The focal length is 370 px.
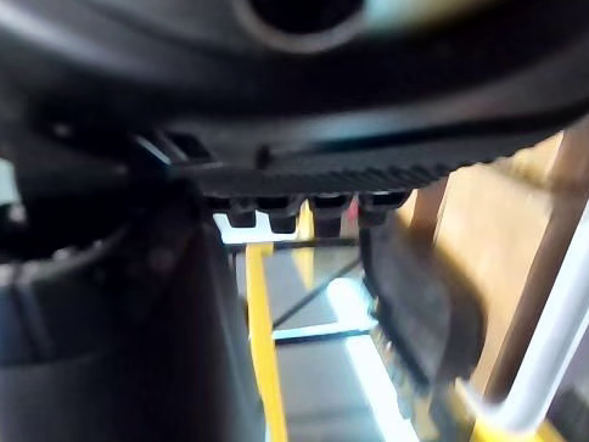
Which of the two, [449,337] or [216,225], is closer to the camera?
[216,225]

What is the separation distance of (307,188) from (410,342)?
399 millimetres

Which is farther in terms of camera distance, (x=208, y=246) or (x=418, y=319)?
(x=418, y=319)

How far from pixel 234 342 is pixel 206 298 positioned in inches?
0.58

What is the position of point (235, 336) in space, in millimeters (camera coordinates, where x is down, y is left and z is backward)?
(23, 12, -71)

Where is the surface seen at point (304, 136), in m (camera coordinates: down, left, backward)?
(-0.012, -0.001, -0.053)

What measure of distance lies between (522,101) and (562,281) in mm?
269

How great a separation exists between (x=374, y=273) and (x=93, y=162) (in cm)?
48.4

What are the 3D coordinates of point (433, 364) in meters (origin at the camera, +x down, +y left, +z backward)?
(0.148, -0.142, -0.376)

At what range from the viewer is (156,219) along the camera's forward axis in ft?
0.175

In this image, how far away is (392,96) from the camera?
1.91 inches

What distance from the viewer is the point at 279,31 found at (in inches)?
1.77

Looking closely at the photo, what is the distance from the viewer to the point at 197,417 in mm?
58

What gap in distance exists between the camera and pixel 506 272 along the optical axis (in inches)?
12.07

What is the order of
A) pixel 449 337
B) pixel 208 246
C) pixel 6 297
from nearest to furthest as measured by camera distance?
pixel 6 297, pixel 208 246, pixel 449 337

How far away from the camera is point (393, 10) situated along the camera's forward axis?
1.74 inches

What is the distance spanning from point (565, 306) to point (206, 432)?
0.292 m

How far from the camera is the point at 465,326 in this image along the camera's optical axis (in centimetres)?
34.4

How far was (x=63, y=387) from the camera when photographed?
1.78 inches

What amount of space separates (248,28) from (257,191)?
0.034 m

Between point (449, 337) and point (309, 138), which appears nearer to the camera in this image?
point (309, 138)

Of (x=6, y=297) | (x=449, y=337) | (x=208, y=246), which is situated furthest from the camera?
(x=449, y=337)

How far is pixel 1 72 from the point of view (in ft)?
0.150
